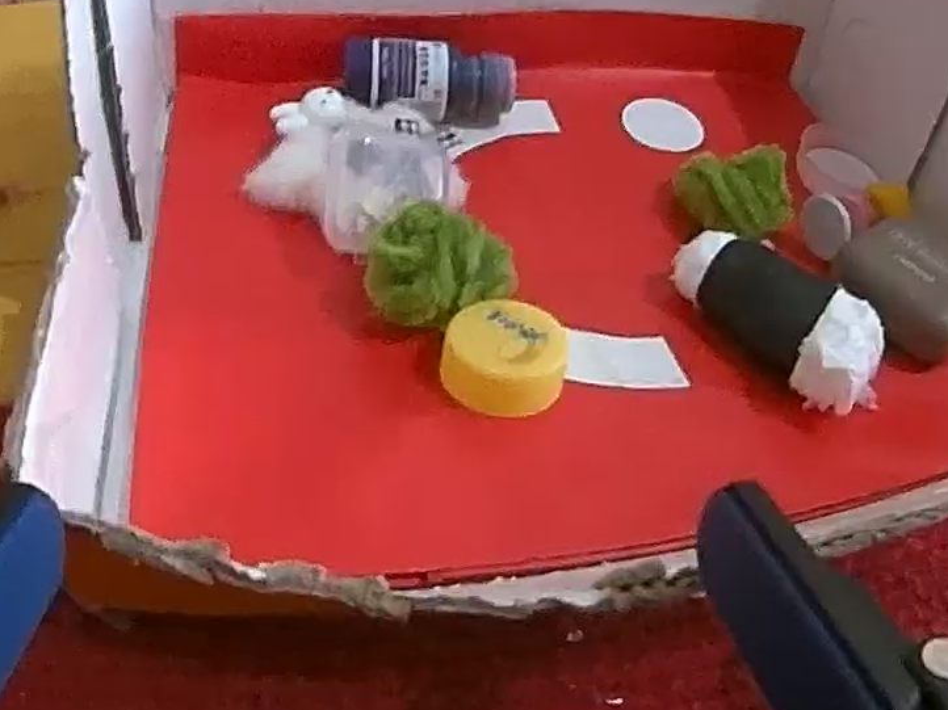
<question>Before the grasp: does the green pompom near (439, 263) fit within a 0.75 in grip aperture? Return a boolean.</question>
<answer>False</answer>
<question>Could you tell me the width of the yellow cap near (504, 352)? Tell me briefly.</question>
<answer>I'd estimate 1.1 in.</answer>
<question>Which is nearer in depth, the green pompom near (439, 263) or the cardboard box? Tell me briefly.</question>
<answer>The green pompom, I think.</answer>
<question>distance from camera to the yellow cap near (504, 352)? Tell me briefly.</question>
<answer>Maybe 7.0 in.</answer>
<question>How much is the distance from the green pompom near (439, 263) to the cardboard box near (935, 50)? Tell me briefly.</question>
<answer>~8.1 in</answer>
